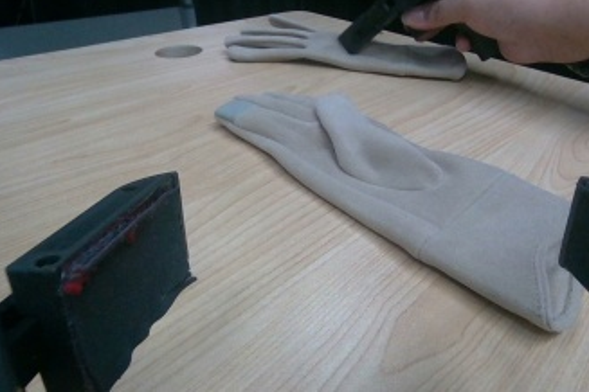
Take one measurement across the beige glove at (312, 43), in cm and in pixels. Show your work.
Physical size ≈ 24.6 cm
Edges: (229, 36), (463, 56)
Apparent size = √((463 − 229)² + (56 − 36)²) = 235 px
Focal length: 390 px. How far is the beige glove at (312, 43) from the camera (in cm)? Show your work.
Distance = focal length × physical size ÷ apparent size = 390 × 24.6 ÷ 235 = 40.8 cm
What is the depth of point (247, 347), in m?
0.141
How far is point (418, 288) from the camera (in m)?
0.167
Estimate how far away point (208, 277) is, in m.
0.167
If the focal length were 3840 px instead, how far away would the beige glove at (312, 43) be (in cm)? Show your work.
Distance = focal length × physical size ÷ apparent size = 3840 × 24.6 ÷ 235 = 402.0 cm
